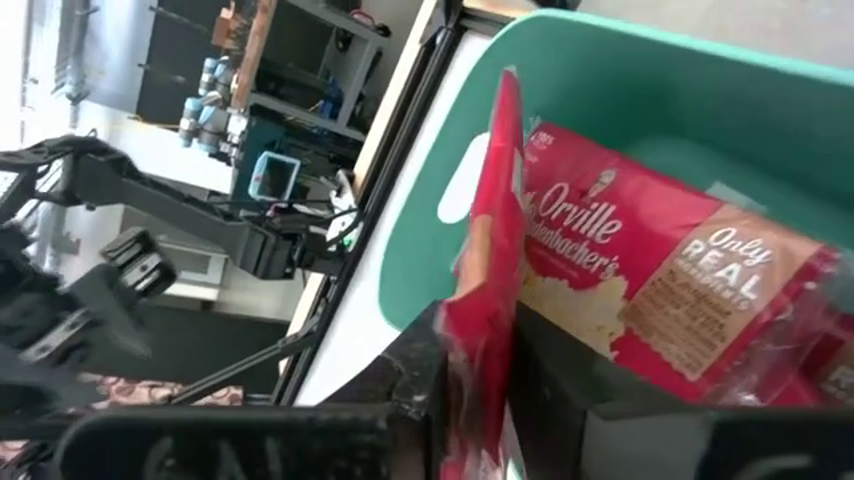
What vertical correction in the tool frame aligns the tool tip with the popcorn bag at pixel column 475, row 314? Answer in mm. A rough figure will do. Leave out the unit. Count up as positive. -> +14
